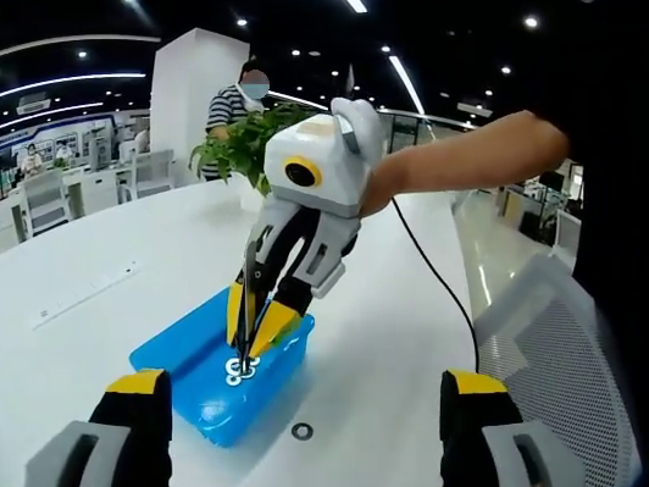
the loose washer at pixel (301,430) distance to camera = 0.19 meters
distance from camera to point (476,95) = 3.85 meters
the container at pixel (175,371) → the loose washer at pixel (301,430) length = 0.15 meters
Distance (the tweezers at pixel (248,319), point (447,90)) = 5.64 meters
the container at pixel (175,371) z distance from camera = 0.22 meters
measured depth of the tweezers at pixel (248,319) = 0.18 meters
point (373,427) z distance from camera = 0.20 meters
